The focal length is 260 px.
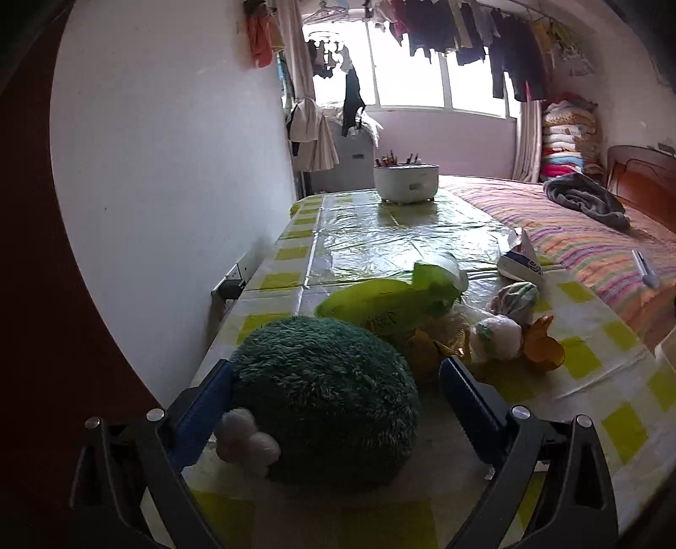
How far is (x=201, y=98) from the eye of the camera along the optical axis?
1.613ft

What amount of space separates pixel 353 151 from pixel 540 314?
6.342 ft

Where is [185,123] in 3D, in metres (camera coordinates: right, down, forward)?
(-0.366, -0.392, 0.452)

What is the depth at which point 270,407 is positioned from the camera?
9.8 cm

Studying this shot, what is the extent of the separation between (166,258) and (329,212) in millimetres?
459

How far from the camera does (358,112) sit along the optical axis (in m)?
1.581

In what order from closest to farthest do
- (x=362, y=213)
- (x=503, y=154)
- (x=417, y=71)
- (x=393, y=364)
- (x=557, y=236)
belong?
(x=393, y=364) < (x=557, y=236) < (x=362, y=213) < (x=417, y=71) < (x=503, y=154)

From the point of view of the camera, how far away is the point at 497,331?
0.180 metres

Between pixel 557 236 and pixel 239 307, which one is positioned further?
pixel 557 236

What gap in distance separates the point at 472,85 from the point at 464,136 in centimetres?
66.4

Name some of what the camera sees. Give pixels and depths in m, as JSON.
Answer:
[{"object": "green plush ball", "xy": [325, 401], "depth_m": 0.100}]

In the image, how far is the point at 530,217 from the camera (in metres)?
0.573

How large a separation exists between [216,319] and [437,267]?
0.594 meters

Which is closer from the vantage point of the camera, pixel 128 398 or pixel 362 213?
pixel 128 398

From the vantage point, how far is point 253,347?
0.119 meters

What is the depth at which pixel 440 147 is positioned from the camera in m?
2.271

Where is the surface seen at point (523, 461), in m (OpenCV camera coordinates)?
(0.045, 0.042, 0.039)

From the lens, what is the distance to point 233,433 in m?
0.089
